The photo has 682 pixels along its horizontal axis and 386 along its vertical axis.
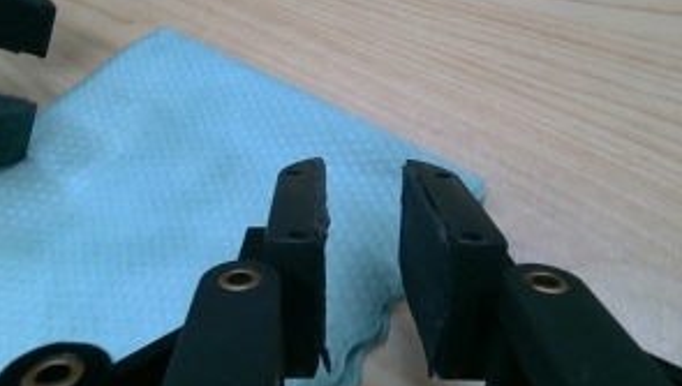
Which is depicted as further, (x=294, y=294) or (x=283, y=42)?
(x=283, y=42)

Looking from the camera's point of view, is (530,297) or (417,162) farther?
(417,162)

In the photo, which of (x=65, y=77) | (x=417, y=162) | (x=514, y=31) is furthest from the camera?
(x=65, y=77)

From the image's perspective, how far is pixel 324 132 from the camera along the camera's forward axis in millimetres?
144

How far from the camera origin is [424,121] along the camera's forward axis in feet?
0.496

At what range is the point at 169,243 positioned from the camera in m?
0.138

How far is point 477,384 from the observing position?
11.0 centimetres

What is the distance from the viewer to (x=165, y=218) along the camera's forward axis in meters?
0.143

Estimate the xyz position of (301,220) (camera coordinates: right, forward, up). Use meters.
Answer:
(-0.006, 0.076, -0.004)

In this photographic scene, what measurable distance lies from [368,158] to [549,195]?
0.048 m

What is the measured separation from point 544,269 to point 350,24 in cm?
13.0

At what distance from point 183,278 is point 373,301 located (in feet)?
0.164

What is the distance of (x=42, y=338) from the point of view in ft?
0.420

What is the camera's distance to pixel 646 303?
0.115 meters

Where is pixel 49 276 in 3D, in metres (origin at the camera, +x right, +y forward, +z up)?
(-0.082, 0.138, -0.023)

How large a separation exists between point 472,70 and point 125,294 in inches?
4.80

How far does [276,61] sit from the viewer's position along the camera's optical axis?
0.174 meters

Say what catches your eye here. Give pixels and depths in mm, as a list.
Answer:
- table [583, 49]: 158 mm
